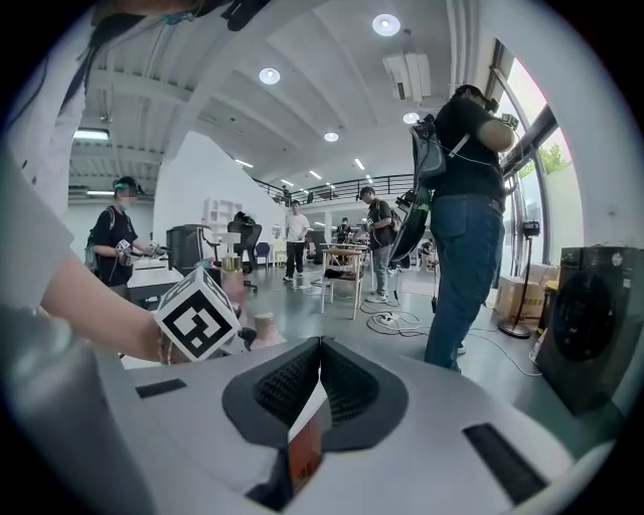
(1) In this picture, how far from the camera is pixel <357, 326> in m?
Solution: 1.34
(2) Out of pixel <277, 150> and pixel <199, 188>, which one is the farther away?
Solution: pixel <277, 150>
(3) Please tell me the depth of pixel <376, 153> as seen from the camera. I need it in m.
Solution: 5.41
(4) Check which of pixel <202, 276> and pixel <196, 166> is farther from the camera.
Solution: pixel <196, 166>
